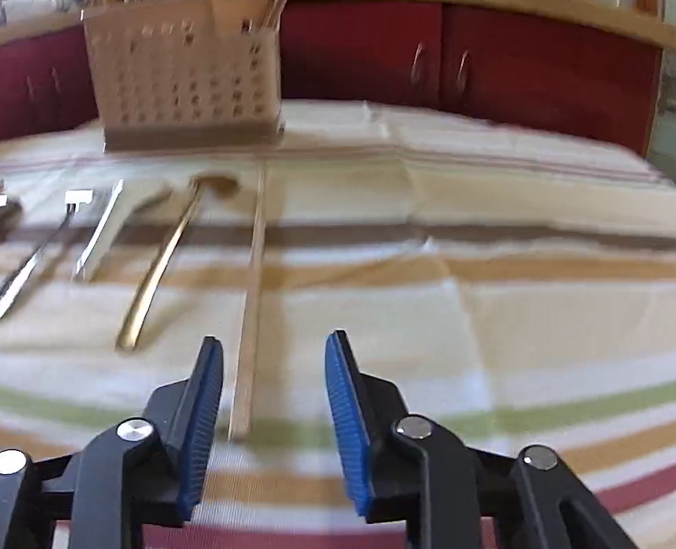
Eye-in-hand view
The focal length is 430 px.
Who's closer to the camera, the spot at (426, 400) or the spot at (58, 52)?
The spot at (426, 400), by the look of it.
Estimate the camera's range to the spot at (433, 2). [mm]
Roughly 585 mm from the viewpoint.
Check whether the spot at (55, 201) lies at a greater depth than the spot at (504, 150). Yes or no?
No
Estimate the distance from the camera to the spot at (435, 80). [mm]
Close to 661 mm.
